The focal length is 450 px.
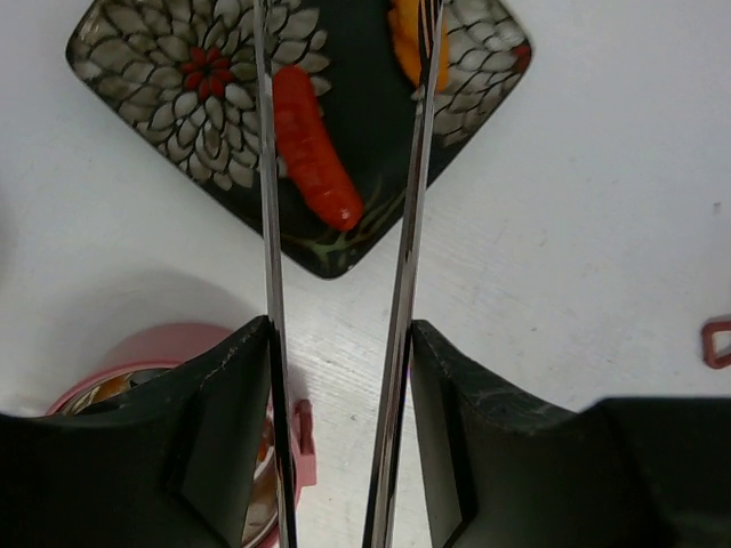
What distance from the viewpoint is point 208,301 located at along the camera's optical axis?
288mm

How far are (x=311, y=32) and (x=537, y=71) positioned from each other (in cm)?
14.7

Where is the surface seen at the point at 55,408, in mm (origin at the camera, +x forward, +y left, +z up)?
(224, 152, -66)

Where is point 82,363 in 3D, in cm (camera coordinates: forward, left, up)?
(28.4, 17.5, -5.5)

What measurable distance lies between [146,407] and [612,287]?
34.0 centimetres

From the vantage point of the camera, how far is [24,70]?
247 mm

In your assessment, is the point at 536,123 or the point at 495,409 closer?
the point at 495,409

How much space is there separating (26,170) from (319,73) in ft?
0.59

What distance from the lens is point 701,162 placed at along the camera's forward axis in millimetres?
320

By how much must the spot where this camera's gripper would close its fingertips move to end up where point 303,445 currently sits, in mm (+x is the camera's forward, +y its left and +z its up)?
(109, 26, -80)

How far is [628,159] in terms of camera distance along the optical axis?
31.1 centimetres

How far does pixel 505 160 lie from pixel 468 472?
26.8 centimetres

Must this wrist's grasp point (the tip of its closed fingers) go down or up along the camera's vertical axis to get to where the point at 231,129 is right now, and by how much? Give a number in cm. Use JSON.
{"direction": "up", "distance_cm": 10.3}

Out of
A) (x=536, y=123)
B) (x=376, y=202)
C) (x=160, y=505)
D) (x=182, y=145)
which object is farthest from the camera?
(x=536, y=123)

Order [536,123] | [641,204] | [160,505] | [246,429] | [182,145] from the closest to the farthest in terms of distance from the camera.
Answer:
[160,505], [246,429], [182,145], [536,123], [641,204]

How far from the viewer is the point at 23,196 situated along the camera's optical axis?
0.851ft

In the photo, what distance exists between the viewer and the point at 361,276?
300 mm

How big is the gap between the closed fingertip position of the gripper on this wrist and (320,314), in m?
0.15

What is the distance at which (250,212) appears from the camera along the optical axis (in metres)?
0.26

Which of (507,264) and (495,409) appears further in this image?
(507,264)

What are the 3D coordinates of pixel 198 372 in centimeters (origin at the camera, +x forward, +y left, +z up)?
(9.6, 3.4, -2.0)

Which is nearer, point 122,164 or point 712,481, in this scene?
point 712,481

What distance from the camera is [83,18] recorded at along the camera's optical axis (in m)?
0.23

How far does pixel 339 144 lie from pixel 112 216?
0.14 m

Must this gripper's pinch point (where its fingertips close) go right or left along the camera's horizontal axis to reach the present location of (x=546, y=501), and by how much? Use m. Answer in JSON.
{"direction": "right", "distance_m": 0.026}

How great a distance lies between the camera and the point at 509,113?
29.2cm

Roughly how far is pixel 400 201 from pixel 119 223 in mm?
171
